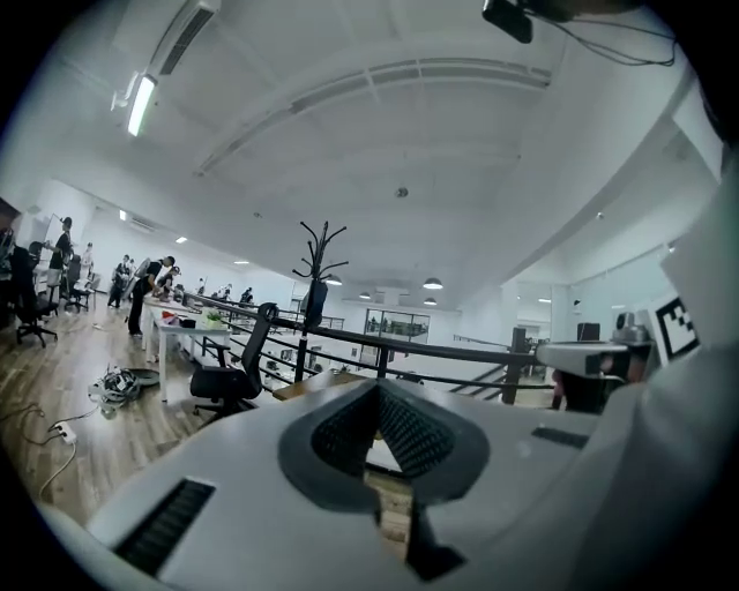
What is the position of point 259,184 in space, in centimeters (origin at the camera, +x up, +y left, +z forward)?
(243.6, 253.1, 309.4)

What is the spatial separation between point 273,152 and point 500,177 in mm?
3853

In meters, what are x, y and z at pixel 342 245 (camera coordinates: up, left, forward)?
(1.601, 1.020, 5.614)

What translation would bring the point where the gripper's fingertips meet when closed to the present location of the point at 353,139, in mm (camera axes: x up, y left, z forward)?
(2328, 291, 1950)

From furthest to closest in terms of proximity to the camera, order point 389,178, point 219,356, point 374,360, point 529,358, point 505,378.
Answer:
point 374,360
point 389,178
point 505,378
point 219,356
point 529,358

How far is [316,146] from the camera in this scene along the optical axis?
7.234 ft

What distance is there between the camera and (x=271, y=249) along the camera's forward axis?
180.65 inches

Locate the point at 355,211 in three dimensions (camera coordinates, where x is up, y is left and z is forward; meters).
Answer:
(1.982, 0.437, 3.982)

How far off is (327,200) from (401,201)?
167.1 centimetres

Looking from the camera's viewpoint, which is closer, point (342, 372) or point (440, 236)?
point (342, 372)

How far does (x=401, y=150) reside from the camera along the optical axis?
2.180m

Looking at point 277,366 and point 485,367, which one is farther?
point 277,366

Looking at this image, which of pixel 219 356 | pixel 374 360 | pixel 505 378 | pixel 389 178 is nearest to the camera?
pixel 219 356

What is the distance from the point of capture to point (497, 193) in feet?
8.217

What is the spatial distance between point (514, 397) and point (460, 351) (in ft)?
6.571

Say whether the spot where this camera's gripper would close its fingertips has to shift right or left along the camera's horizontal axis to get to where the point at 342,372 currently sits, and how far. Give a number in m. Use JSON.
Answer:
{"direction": "left", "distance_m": 0.230}

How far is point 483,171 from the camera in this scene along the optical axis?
2164mm

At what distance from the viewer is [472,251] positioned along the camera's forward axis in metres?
4.363

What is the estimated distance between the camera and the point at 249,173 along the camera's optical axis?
272.6 cm

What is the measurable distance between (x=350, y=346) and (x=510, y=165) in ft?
28.719

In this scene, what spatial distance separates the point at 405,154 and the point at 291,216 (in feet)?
11.130

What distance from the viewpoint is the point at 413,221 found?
3.981 m

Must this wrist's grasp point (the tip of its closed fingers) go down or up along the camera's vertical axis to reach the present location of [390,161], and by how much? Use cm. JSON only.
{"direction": "up", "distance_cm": 219.7}

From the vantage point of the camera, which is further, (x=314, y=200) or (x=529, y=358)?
(x=314, y=200)

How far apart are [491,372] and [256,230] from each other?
595.4 cm

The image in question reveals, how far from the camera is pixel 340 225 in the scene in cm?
465.0

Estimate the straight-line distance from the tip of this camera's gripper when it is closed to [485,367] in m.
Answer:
2.916
